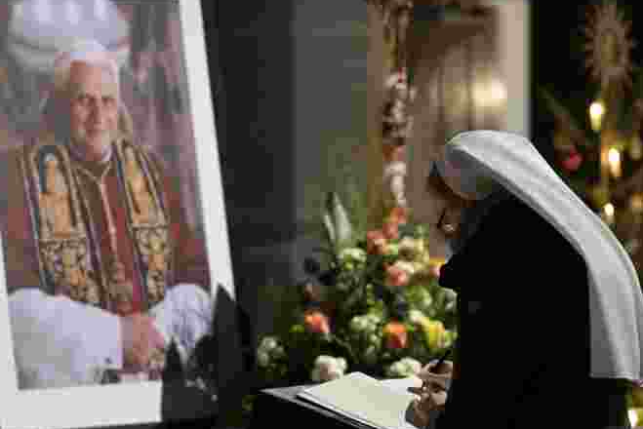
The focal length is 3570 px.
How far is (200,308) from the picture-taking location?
8905mm

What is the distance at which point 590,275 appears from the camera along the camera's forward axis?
6119mm

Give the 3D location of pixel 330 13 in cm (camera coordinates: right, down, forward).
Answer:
(3, -57, 1017)

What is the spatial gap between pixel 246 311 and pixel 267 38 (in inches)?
31.0

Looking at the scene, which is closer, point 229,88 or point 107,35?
point 107,35

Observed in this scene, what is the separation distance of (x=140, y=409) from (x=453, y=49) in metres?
7.30

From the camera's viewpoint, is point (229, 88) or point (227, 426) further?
point (229, 88)

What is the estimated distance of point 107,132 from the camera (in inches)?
348

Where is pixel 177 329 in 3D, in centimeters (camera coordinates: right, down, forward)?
(-36, 28, 883)

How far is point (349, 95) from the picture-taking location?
33.4 feet

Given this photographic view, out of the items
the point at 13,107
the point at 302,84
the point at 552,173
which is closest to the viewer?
the point at 552,173

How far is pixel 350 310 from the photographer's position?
8.82m

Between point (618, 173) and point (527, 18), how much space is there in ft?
11.7

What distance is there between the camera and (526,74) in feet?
54.0

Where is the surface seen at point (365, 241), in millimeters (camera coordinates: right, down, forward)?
(110, 67, 8919)

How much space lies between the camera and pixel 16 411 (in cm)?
835

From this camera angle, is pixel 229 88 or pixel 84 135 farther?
pixel 229 88

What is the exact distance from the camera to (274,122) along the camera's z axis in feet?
33.5

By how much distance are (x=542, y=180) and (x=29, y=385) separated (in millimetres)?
2413

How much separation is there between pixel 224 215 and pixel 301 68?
3.90ft

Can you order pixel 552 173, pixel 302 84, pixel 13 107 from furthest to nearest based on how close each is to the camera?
pixel 302 84
pixel 13 107
pixel 552 173

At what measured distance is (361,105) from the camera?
10.2 meters

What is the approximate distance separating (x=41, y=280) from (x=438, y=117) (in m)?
7.12
